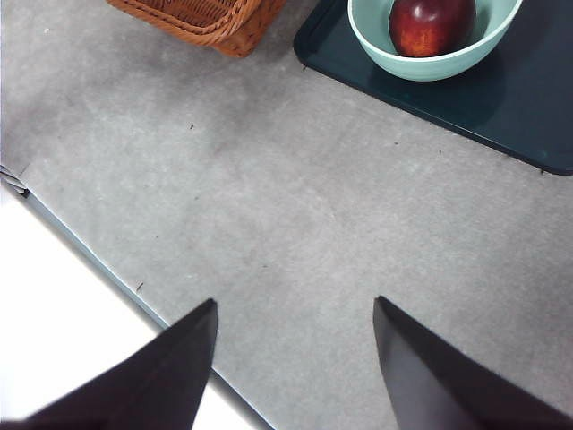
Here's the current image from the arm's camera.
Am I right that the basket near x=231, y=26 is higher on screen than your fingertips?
Yes.
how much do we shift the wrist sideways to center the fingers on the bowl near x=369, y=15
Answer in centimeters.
Estimate: 5.9 centimetres to the right.
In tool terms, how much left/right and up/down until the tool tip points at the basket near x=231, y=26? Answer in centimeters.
5.2 centimetres to the left and 9.5 centimetres up to line up with the basket near x=231, y=26.
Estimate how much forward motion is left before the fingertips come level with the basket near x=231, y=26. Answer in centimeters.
26.7 centimetres along the approach axis.
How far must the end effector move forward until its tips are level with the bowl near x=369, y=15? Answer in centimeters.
25.2 centimetres from the fingertips.
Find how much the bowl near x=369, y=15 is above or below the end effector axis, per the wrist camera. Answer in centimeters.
Move 10.2 centimetres up.
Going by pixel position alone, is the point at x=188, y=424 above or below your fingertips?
In the picture, the point at x=188, y=424 is below the fingertips.
